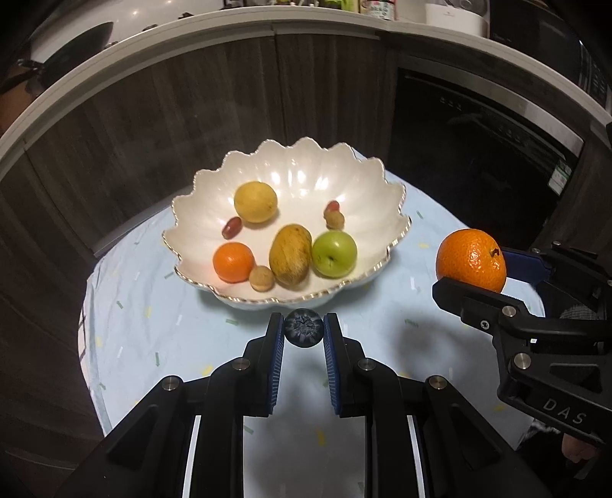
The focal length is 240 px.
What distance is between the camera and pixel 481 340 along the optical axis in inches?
7.60

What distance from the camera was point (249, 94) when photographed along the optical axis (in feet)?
1.39

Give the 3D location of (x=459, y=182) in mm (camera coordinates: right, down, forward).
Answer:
(487, -243, 585)

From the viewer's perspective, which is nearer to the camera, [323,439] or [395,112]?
[323,439]

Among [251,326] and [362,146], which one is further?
[362,146]

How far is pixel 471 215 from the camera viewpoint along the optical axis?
0.60 metres

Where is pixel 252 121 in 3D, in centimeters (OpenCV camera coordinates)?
(-12.0, -32.8, 47.8)

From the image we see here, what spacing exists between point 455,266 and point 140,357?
30.0cm

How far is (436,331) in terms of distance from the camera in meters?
0.21

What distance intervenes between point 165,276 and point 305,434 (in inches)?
9.84

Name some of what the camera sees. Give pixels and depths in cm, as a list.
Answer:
- desk (153, 325): 22.9 cm
- lemon (256, 202): 27.6 cm
- scalloped white bowl (344, 179): 32.9 cm
- small dark blueberry (303, 329): 11.5 cm

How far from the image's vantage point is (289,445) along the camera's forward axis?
157mm

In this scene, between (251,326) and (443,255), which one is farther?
(251,326)

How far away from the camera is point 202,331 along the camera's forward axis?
0.23 m

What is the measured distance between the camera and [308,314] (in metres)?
0.12

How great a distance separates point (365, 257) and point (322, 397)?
5.92 inches

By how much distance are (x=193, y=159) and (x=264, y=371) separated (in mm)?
520

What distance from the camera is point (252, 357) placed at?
0.09m
